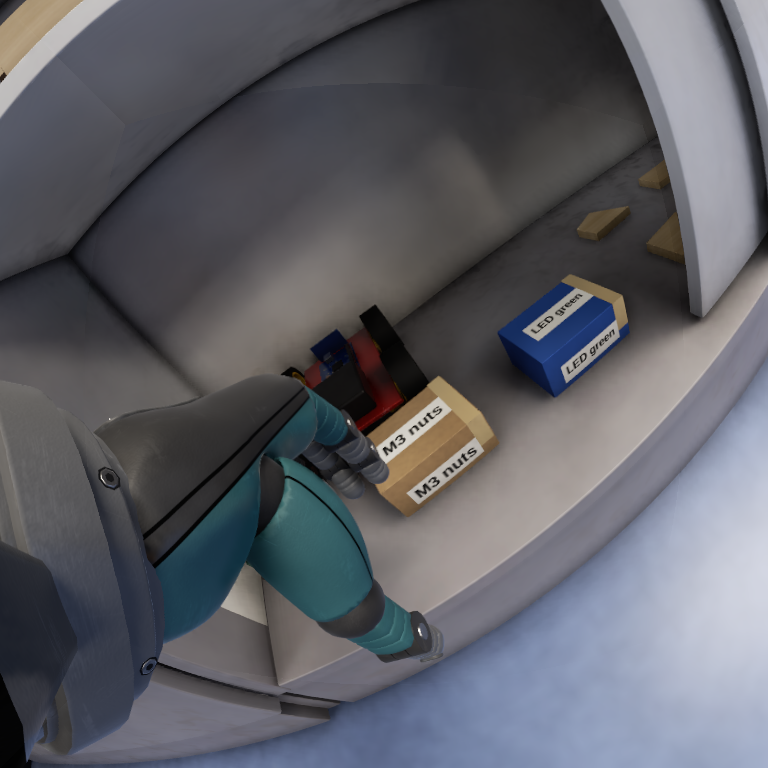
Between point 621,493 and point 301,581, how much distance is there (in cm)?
28.0

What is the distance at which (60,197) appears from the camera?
22.1cm

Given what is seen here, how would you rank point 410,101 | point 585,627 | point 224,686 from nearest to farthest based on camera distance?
point 224,686 → point 585,627 → point 410,101

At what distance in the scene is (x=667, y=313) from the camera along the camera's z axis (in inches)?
11.19

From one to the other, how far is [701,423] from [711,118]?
267 mm

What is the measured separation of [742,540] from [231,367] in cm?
63.3

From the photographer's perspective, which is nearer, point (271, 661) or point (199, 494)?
point (199, 494)

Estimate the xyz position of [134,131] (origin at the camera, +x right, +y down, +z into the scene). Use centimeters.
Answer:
(-22.3, -22.6, 23.8)

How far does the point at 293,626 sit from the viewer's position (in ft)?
0.937

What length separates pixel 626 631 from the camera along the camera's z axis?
23.6cm

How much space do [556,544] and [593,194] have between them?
538mm

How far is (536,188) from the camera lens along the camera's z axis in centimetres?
52.0

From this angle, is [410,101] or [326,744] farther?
[410,101]

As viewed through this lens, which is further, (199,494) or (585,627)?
(585,627)

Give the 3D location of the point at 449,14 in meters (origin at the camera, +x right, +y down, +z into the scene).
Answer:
(0.093, -0.522, 0.356)

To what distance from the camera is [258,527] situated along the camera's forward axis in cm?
8.1

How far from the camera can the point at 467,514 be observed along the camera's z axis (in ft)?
0.918

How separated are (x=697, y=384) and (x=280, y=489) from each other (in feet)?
1.005

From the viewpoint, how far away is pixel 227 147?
0.378m

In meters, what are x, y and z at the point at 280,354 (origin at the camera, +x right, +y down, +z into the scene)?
(-0.145, -0.041, 0.524)

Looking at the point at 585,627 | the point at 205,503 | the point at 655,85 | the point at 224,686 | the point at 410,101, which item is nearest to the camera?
the point at 205,503

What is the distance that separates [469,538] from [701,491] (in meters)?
0.246

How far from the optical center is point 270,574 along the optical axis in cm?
8.3
